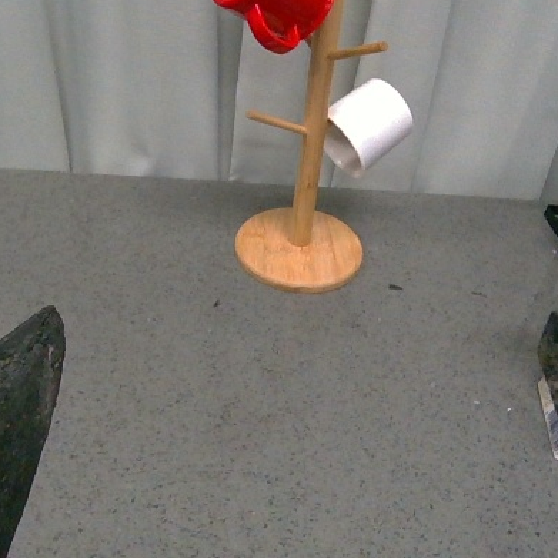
With 12 o'clock as straight ahead, which is closer to the direction of the small white cup @ (370, 119) for a viewer in front of the camera looking back at it: 3 o'clock or 9 o'clock?
9 o'clock

In which direction, left or right, would the small white cup @ (370, 119) travel across the frame if it were brought toward the middle?
left

Reading the image from its top edge downward, does the small white cup @ (370, 119) come before the wooden mug tree @ (297, 250)?
yes

